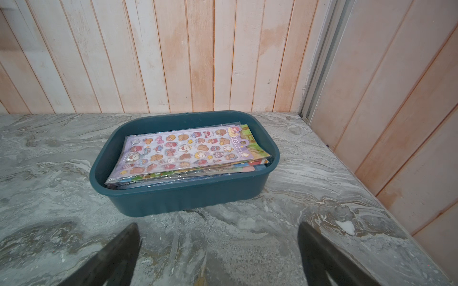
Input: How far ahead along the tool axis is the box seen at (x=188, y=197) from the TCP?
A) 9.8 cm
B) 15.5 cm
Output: A
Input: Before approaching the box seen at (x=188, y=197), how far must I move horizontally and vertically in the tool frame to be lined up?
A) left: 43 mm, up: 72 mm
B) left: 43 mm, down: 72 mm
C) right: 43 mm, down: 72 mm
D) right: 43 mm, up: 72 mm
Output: B
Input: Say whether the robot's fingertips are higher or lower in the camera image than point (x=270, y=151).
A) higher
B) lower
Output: B
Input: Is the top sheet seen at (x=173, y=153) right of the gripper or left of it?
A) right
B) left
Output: B
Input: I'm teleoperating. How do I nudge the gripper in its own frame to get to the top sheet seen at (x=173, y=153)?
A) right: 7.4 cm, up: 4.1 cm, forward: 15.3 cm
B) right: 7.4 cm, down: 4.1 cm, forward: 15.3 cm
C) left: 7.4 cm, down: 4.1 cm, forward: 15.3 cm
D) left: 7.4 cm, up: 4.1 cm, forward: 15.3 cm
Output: C
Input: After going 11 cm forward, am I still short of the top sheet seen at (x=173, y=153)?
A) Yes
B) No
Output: A
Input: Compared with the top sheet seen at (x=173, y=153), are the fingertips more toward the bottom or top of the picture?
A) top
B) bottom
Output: B
